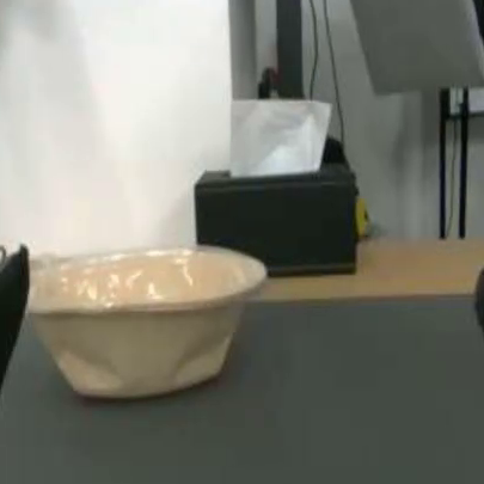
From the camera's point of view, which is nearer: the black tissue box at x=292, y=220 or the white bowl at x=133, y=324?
The white bowl

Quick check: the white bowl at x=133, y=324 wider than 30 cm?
No

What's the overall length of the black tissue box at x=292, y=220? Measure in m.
About 0.195 m

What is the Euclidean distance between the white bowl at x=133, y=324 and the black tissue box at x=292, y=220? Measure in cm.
About 34.0 cm

